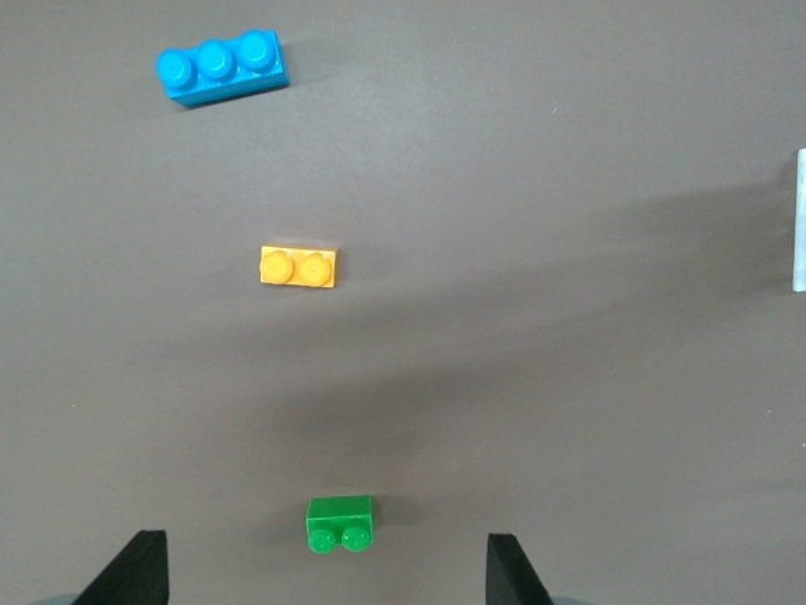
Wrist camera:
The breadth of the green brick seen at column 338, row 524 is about 64 millimeters.
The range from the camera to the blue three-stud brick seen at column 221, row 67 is 404 millimeters.
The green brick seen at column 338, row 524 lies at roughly 513 millimeters from the camera.
